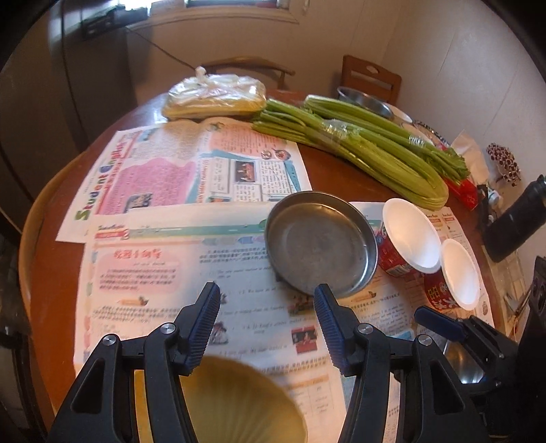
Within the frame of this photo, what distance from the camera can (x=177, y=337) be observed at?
7.1 centimetres

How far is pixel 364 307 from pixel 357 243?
0.276 feet

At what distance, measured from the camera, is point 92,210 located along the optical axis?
0.221m

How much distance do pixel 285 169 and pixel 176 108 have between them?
9.33 inches

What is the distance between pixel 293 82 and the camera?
40.60 inches

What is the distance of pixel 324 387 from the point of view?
0.524 ft

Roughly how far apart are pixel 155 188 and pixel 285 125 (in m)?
0.245

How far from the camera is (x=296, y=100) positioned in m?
0.488

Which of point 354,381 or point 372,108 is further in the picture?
point 372,108

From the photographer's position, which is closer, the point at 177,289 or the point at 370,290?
the point at 177,289

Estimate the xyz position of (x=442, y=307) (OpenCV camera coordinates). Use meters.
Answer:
(0.238, 0.103, 0.203)

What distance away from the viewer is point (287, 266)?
0.731ft

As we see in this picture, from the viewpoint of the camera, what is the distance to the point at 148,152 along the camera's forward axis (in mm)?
289

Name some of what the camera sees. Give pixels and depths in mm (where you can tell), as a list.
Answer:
- metal pan (321, 244): 246 mm
- yellow plate (239, 402)

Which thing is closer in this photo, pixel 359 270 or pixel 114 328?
pixel 114 328

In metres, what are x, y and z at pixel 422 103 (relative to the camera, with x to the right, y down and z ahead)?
(0.843, -0.716, 0.757)

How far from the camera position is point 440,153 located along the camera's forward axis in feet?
1.008

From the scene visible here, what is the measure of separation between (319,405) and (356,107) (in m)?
0.526
